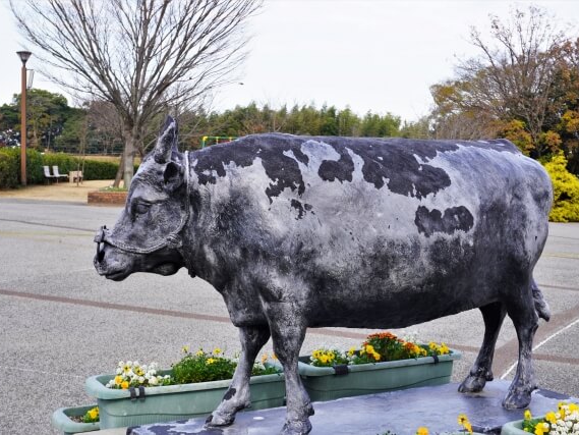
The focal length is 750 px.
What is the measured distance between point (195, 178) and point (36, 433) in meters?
2.28

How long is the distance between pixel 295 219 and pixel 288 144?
0.41m

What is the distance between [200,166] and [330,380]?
2.01m

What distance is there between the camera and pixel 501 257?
380cm

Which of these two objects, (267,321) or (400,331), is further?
(400,331)

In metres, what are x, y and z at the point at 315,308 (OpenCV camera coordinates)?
(0.12, 0.41, 3.40)

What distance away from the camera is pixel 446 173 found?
12.2 ft

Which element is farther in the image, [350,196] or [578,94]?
[578,94]

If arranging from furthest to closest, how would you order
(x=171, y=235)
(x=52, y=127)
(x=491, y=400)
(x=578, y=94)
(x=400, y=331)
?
(x=52, y=127) → (x=578, y=94) → (x=400, y=331) → (x=491, y=400) → (x=171, y=235)

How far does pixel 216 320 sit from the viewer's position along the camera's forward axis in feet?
26.5

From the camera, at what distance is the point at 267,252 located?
3.27 meters

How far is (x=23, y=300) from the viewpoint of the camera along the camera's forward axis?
8.81 metres

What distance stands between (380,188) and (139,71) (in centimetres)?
2346

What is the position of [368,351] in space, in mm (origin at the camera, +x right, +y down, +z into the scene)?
(536, 907, 5044)

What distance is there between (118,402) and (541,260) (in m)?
11.6

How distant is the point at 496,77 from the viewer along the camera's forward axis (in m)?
37.9

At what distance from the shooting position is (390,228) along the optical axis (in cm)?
346

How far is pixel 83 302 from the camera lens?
8.85 metres

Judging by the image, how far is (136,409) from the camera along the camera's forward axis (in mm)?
4103

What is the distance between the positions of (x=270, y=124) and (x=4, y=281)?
33.0 m

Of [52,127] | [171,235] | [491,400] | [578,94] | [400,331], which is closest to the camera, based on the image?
[171,235]

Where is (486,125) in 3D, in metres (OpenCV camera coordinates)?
(9.67, -4.49, 36.53)

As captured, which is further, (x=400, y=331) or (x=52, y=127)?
(x=52, y=127)
